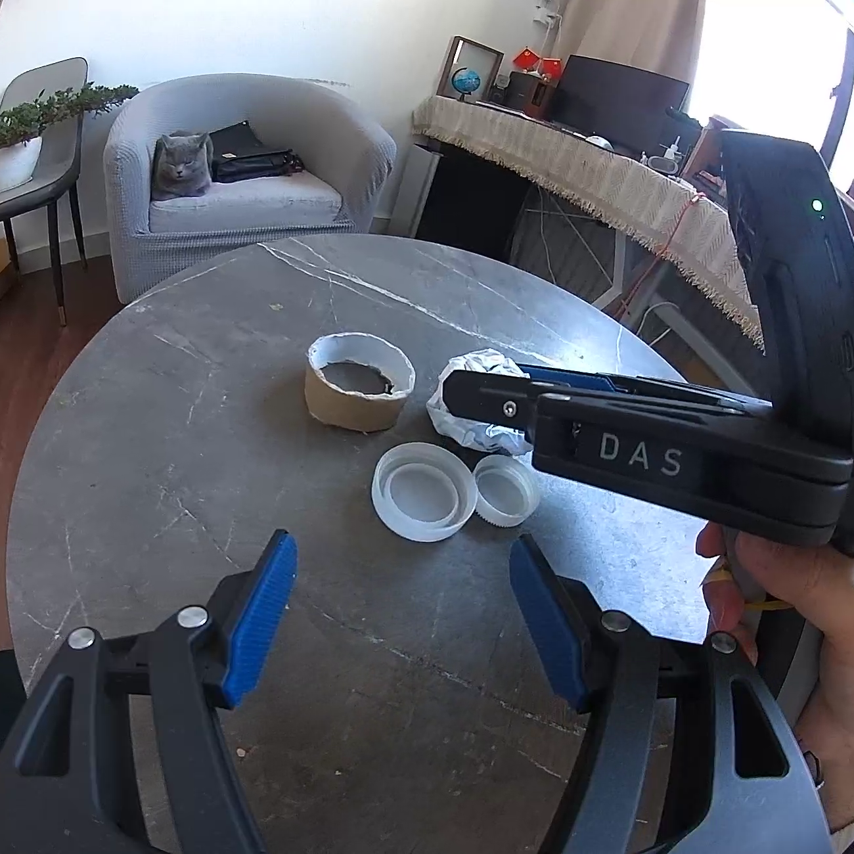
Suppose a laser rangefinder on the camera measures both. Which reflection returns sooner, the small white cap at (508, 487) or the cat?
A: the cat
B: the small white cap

B

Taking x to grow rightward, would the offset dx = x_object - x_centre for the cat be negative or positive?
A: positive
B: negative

B

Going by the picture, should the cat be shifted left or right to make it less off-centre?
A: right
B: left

A

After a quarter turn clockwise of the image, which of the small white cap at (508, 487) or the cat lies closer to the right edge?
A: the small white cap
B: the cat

B

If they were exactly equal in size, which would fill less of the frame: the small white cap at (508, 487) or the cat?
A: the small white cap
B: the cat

B

